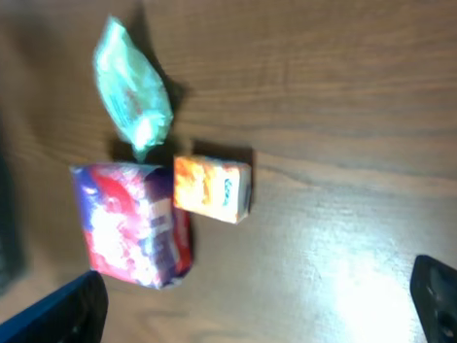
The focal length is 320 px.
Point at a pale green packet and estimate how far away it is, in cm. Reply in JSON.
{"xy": [129, 83], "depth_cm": 30.9}
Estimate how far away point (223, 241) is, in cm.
33.8
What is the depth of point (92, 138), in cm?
40.5
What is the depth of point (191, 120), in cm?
32.0
